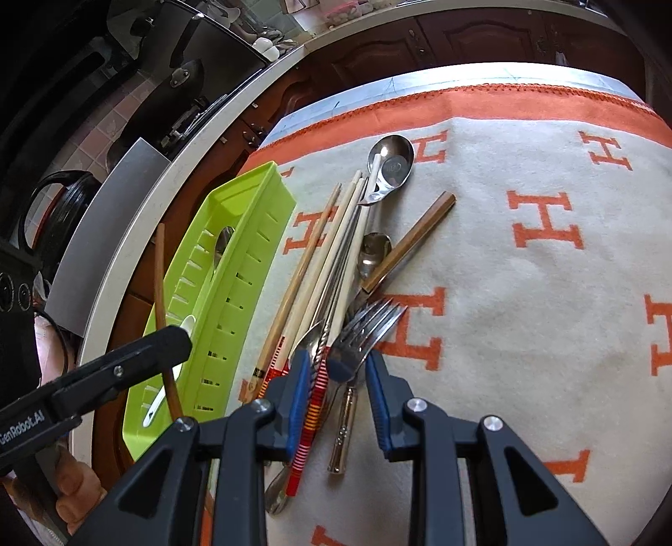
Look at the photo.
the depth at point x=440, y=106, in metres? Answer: Approximately 0.201 metres.
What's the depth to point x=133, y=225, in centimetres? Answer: It's roughly 28.8 centimetres from the lens.
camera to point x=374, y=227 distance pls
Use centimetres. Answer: I'd say 17.3 centimetres.
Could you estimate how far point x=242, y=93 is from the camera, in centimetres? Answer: Its depth is about 40.1 centimetres.
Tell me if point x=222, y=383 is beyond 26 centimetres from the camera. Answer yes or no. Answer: no
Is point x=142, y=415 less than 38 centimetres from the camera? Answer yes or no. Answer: yes
